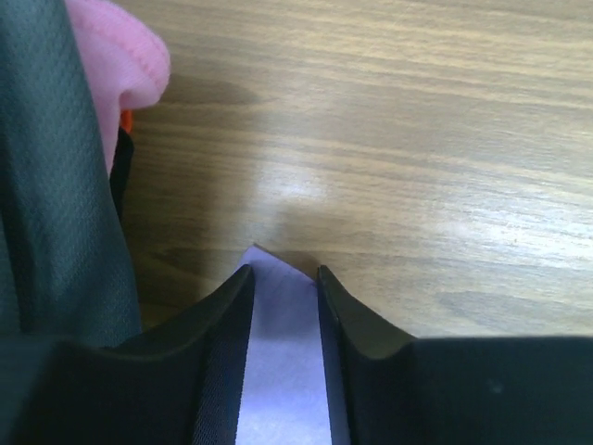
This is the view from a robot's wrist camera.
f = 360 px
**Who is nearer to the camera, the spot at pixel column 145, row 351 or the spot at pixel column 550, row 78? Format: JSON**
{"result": "spot at pixel column 145, row 351"}

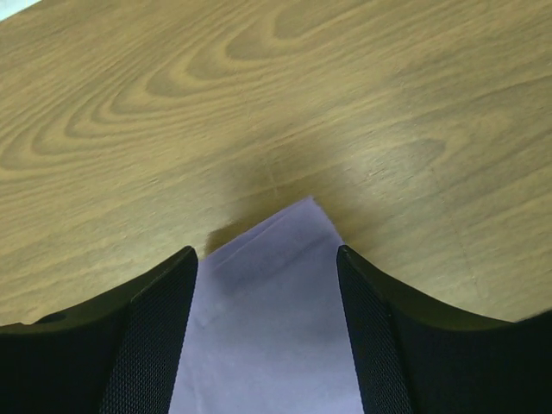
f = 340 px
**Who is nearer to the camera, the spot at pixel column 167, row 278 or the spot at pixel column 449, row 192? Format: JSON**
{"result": "spot at pixel column 167, row 278"}

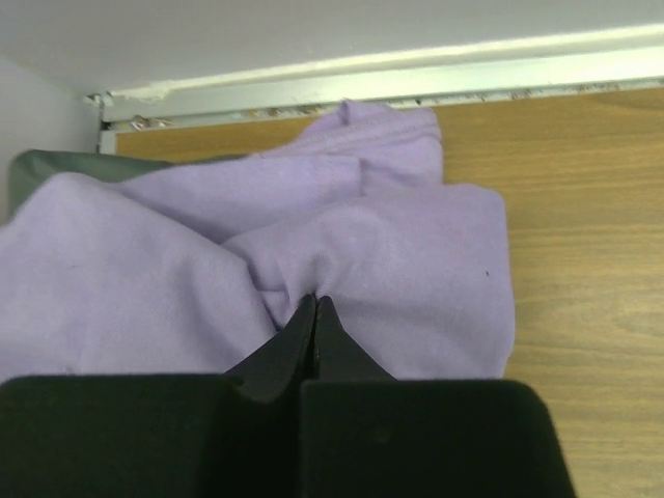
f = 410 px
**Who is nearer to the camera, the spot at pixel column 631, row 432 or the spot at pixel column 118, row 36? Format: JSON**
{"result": "spot at pixel column 631, row 432"}

